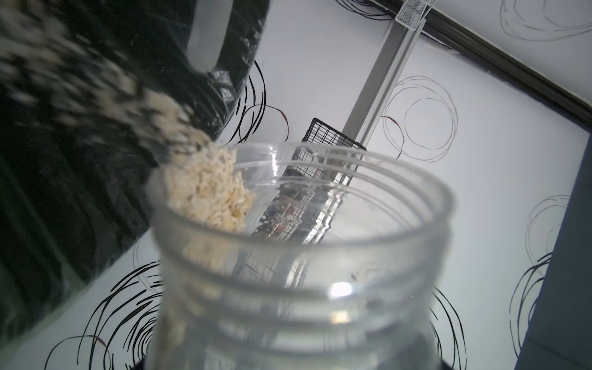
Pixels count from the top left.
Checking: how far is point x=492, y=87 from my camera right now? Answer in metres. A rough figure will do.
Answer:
roughly 0.53m
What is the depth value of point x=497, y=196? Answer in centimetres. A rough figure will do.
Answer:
roughly 50cm
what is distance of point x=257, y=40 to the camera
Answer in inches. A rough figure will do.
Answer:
roughly 5in
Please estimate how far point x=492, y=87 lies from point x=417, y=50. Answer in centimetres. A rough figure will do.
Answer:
roughly 21cm
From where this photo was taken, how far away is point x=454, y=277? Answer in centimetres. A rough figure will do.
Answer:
roughly 47cm
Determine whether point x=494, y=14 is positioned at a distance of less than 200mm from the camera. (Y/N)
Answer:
N
